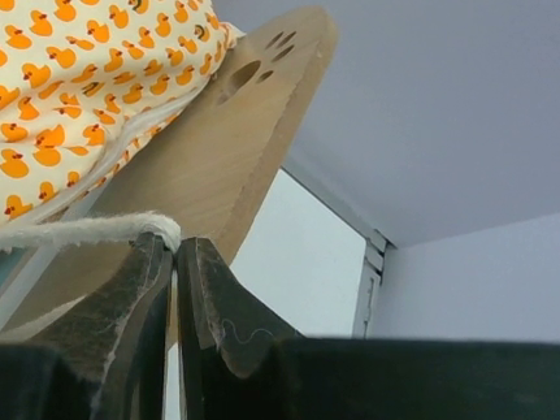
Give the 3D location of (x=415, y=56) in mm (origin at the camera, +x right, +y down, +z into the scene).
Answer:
(126, -146, 555)

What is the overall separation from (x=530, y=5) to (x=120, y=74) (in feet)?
1.140

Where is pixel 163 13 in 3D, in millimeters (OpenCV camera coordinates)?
(-78, -132, 366)

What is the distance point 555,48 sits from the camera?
0.518 metres

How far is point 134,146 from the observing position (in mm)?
364

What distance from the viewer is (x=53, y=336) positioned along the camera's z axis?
0.245 feet

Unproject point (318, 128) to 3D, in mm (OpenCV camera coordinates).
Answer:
(43, -96, 670)

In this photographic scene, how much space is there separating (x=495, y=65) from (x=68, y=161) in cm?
42.1

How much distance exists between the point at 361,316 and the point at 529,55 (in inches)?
14.39

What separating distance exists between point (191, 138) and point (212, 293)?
0.896 feet

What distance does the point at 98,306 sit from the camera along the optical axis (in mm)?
88

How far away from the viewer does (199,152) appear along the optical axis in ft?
1.086

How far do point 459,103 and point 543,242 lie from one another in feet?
0.710

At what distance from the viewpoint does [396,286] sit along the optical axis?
80.8 centimetres

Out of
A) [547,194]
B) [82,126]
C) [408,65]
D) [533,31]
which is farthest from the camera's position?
[547,194]

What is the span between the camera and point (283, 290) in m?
0.647

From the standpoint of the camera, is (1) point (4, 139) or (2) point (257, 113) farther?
(2) point (257, 113)

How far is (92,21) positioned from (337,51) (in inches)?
12.13

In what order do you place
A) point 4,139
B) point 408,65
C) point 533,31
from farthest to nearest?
point 408,65, point 533,31, point 4,139

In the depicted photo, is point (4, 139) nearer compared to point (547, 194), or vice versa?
point (4, 139)

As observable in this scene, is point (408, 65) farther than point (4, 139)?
Yes

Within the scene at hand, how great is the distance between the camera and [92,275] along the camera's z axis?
32.2cm

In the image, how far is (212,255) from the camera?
11.9 centimetres
